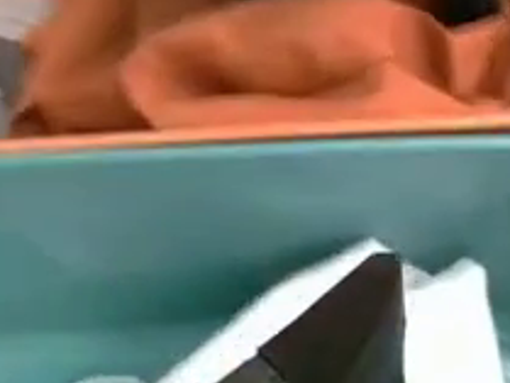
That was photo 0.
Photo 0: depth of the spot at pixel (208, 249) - 234 millimetres
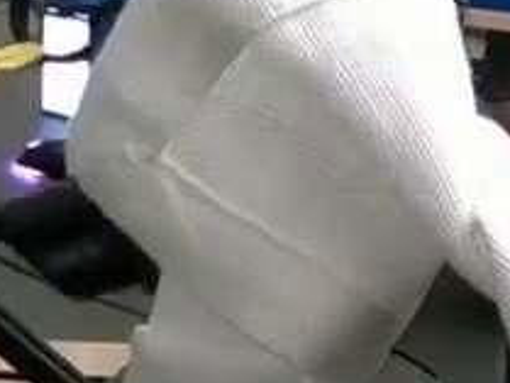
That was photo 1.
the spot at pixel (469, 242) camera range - 95 millimetres
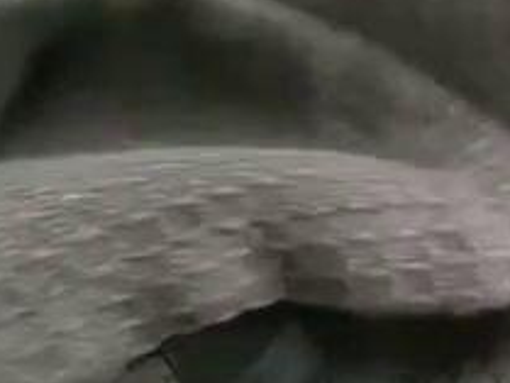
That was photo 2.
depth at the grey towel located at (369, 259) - 83 millimetres
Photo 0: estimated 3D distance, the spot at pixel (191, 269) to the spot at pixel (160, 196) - 43 millimetres
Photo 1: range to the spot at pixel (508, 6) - 2486 millimetres
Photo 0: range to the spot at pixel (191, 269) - 246 millimetres
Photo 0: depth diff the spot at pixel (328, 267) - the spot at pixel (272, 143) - 35 millimetres
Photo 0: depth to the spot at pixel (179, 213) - 217 millimetres
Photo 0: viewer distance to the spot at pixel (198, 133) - 186 millimetres
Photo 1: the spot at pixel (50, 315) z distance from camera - 740 millimetres
